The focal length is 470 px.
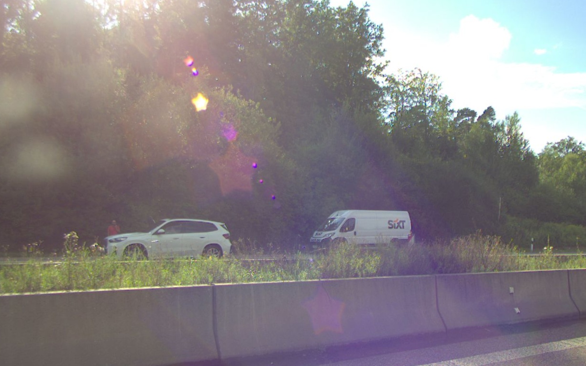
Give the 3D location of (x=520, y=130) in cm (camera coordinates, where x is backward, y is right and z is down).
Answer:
(-7266, 3459, -761)

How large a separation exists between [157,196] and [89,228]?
3939 millimetres

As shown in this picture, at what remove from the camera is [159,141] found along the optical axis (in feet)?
84.4

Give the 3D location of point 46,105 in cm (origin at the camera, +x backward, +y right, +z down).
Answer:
(-2482, -1273, -382)

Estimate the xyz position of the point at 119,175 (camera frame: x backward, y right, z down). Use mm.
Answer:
(-28170, -10330, -394)

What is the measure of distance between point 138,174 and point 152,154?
11.4 feet

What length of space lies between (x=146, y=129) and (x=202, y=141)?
3.99 meters

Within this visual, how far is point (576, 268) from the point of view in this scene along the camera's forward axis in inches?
355

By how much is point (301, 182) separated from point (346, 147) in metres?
4.71

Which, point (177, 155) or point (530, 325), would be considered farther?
point (177, 155)

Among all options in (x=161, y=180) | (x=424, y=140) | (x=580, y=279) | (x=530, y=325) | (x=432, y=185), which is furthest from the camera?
(x=424, y=140)

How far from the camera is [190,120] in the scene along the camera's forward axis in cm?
2670

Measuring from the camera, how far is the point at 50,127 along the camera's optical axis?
25.0 m

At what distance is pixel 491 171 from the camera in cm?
7262

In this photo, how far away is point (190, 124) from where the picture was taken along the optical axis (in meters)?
26.6

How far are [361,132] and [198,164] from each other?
43.0ft

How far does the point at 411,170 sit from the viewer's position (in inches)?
1528

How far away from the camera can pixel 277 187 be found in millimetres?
30400

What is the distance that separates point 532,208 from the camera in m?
48.9

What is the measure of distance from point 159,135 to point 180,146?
1.28 meters

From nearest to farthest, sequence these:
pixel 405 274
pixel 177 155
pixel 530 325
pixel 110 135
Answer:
pixel 405 274 < pixel 530 325 < pixel 110 135 < pixel 177 155

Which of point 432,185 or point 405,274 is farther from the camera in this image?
point 432,185

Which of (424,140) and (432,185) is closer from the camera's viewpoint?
(432,185)
